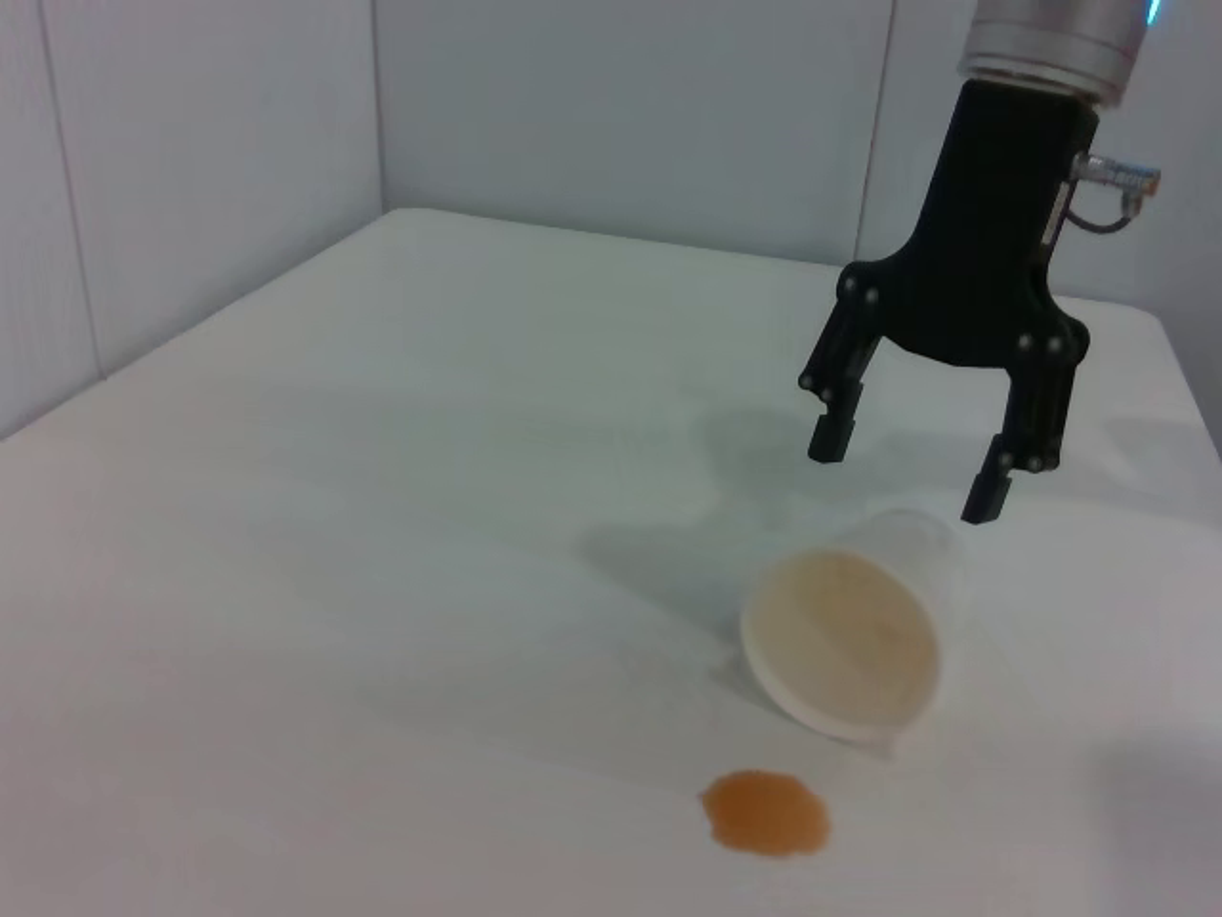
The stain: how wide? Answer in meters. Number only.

0.040

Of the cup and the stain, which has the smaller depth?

stain

